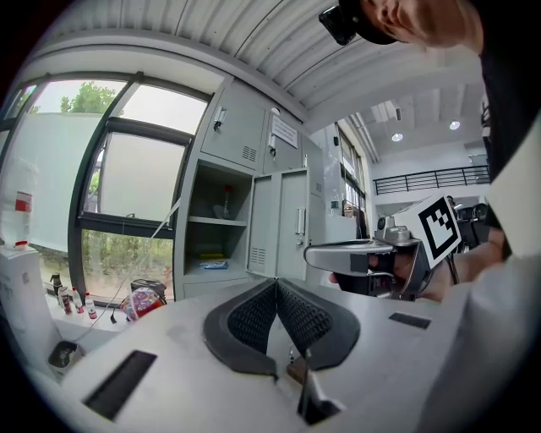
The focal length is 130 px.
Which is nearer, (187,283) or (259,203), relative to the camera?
(187,283)

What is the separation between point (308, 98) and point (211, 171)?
6.136 feet

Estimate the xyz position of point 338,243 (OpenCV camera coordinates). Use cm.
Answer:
(9.9, 4.3, 17.5)

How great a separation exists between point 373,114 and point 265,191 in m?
5.655

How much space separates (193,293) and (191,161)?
0.478m

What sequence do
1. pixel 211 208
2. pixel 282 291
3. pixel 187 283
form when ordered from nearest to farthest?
pixel 282 291
pixel 187 283
pixel 211 208

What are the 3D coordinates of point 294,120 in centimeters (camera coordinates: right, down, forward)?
(32.1, -135.1, 155.5)

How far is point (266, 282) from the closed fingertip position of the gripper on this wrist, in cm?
1.8

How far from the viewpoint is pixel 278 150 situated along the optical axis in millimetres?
666

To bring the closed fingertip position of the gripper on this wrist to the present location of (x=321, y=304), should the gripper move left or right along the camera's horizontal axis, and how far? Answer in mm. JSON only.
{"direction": "right", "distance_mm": 20}

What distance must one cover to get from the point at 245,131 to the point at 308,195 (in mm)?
434

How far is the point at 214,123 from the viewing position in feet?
1.460

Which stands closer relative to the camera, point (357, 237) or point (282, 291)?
point (282, 291)

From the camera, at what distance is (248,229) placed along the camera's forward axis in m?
0.530

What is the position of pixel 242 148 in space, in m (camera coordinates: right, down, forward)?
(-0.134, -0.302, 0.528)

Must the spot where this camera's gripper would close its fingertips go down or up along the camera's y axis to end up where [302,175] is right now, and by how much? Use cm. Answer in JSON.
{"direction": "up", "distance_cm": 20.4}

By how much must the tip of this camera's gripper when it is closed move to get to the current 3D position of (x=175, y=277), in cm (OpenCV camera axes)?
(-33.0, 15.5, 23.1)

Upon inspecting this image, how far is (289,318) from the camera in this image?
81 millimetres

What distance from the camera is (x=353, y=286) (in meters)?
0.152

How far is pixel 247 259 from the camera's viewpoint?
513mm

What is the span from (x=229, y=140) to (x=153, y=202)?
0.877 metres

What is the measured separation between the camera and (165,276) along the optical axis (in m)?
0.872

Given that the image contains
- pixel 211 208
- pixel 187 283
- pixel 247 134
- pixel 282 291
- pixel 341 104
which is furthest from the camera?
pixel 341 104

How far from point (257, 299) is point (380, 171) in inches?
300.72

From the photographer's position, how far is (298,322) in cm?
7.1

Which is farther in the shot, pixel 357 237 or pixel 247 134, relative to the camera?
pixel 357 237

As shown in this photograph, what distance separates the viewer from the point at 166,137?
33.25 inches
